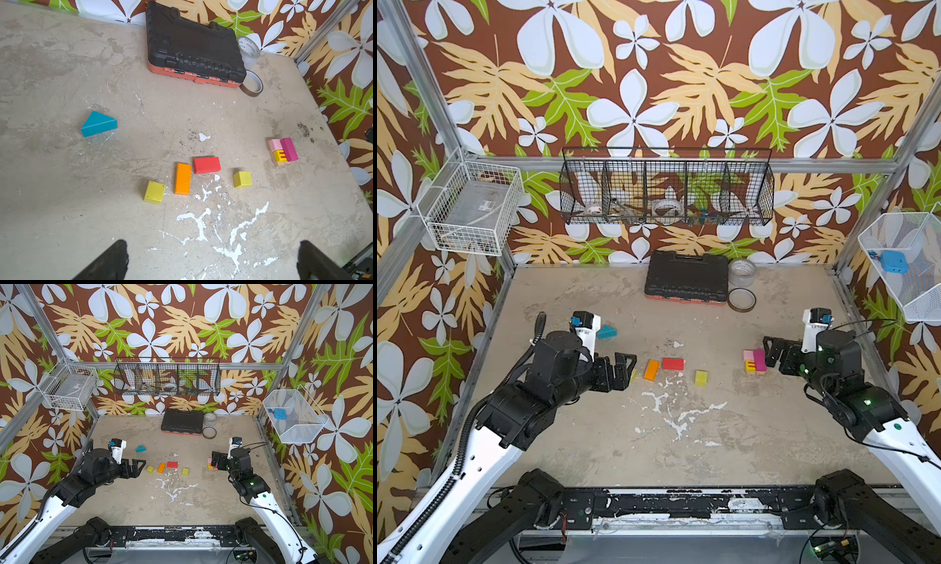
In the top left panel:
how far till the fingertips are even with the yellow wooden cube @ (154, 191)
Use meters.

0.183 meters

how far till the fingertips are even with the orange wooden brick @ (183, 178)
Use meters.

0.230 meters

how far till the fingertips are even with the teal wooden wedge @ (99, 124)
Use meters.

0.241 meters

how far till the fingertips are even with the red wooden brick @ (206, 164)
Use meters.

0.269 meters

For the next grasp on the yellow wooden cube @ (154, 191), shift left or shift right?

Left

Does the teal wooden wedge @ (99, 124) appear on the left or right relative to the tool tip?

Left

